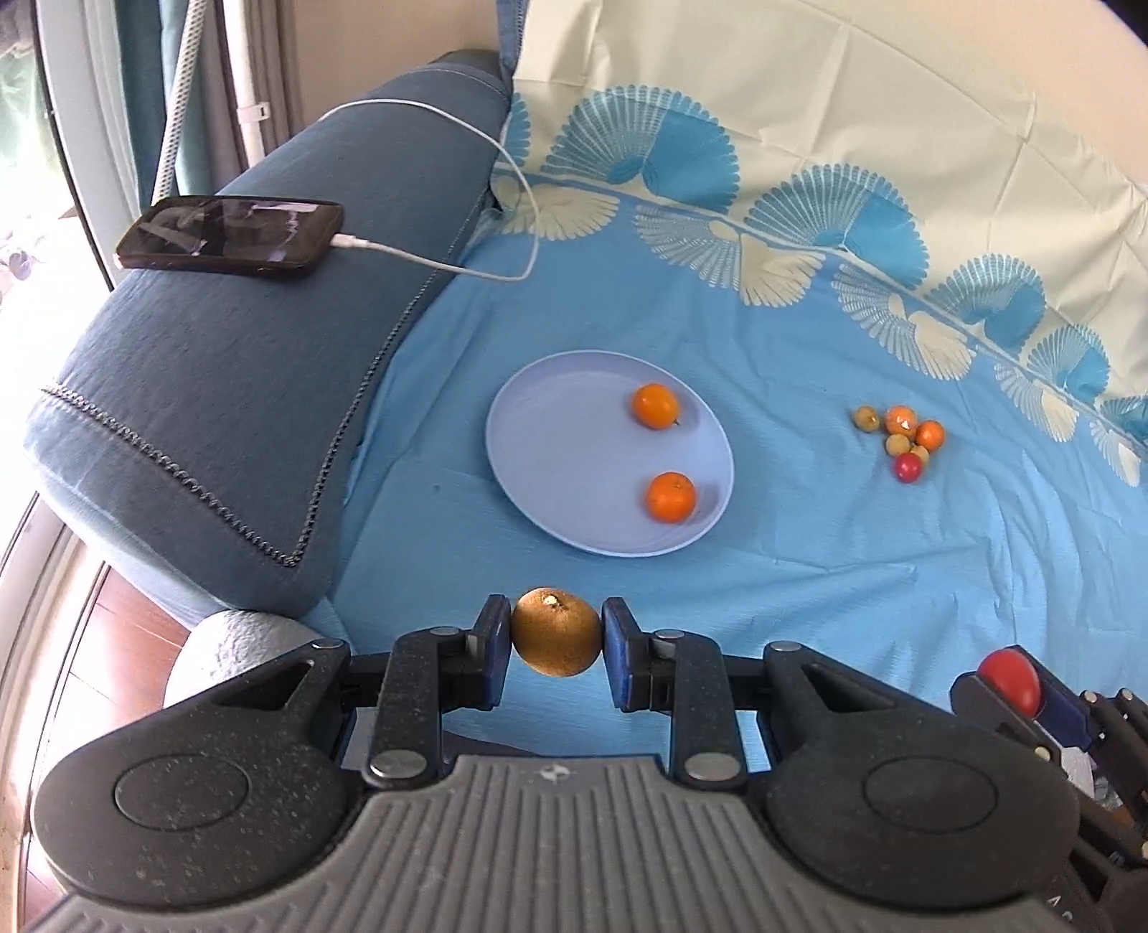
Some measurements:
**Panning a tight window horizontally from the yellow-green fruit @ 556,629 toward the red fruit @ 906,468: is that a pan to the left or right?**
Right.

**Swiping on a touchscreen showing this image from the red fruit @ 906,468 straight over to the yellow-green fruit @ 556,629, would the swipe go right or left?**
Left.

**To make 'the red fruit @ 906,468 is ___ the camera than the phone @ 189,231' false, which would you put in the blank, farther from or closer to?**
Closer to.

**Could the gripper sweep through the whole left half of the photo and hit the phone @ 189,231?**
Yes.

